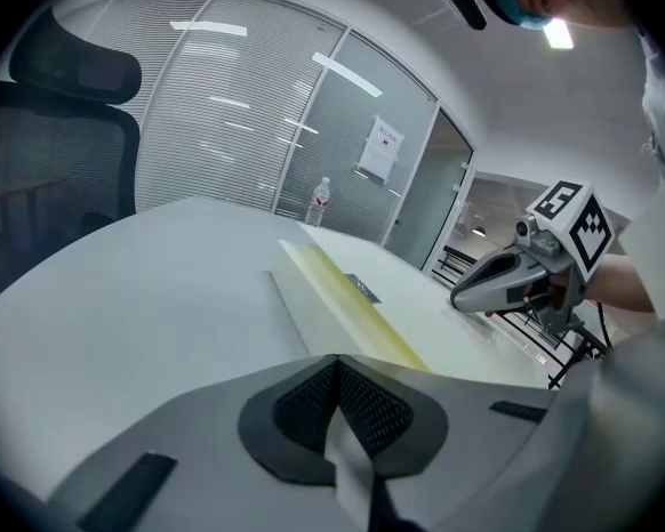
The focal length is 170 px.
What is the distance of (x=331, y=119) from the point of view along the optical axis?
103.9cm

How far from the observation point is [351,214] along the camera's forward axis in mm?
1435

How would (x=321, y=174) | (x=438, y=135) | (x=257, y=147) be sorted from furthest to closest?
(x=438, y=135) → (x=321, y=174) → (x=257, y=147)

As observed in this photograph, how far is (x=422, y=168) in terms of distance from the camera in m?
1.553

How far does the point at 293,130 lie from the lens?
3.258 feet

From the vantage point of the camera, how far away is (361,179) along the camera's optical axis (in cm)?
132.6

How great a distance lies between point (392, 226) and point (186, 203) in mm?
1581

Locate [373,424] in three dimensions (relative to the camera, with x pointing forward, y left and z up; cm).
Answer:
(6.7, -2.0, -8.0)

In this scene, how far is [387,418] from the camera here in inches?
2.33

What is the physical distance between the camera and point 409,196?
1.648 m

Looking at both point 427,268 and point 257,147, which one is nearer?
point 257,147

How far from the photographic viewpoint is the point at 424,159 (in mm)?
1513

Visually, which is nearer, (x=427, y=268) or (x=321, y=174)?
(x=321, y=174)

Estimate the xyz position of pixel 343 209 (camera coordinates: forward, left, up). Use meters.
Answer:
(1.393, -0.088, 0.471)

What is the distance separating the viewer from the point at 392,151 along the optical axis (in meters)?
1.284

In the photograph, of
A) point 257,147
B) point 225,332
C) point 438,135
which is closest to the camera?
point 225,332

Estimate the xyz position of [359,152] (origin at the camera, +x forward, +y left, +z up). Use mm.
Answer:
(1215, -205, 900)

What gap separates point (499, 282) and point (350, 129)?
56.79 inches

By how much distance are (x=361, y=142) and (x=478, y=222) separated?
4467mm

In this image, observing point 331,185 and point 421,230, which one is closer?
point 331,185

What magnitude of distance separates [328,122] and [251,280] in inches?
52.82

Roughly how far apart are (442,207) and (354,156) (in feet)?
4.387

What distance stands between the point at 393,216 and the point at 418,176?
563mm
